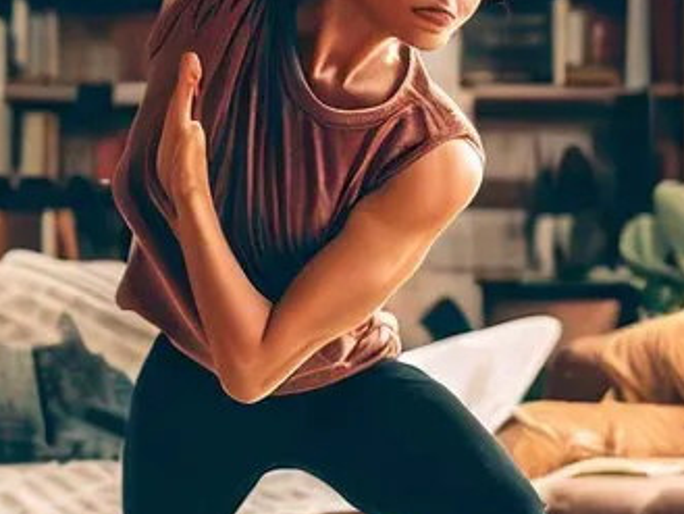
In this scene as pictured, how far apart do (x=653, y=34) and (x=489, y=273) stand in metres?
1.03

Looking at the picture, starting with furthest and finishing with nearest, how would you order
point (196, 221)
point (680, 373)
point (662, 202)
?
1. point (662, 202)
2. point (680, 373)
3. point (196, 221)

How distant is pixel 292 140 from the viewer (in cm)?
122

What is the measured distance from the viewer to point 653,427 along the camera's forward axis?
11.7ft

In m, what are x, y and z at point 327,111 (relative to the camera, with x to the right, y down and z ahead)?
(-0.01, -0.10, 1.21)

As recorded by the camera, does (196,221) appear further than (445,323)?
No

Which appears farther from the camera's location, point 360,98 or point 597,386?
point 597,386

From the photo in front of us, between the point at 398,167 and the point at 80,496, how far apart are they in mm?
2842

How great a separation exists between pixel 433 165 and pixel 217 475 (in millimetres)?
288

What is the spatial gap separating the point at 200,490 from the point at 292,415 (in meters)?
0.09

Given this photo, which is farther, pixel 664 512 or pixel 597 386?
pixel 597 386

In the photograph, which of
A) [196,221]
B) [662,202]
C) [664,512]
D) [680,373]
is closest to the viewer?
[196,221]

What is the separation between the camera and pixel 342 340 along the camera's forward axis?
4.22ft

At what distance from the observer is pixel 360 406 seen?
1286 mm

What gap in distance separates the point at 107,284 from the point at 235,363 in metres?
3.24

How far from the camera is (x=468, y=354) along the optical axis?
4.25 metres

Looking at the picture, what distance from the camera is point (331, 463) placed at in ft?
4.22

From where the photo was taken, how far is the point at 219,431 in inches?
50.3

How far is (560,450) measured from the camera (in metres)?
3.46

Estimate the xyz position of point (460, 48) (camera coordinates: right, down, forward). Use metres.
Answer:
(0.42, -0.74, 6.05)

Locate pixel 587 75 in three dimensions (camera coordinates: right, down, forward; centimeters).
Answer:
(86, -63, 598)

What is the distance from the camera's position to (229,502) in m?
1.31

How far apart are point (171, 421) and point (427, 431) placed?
193 millimetres
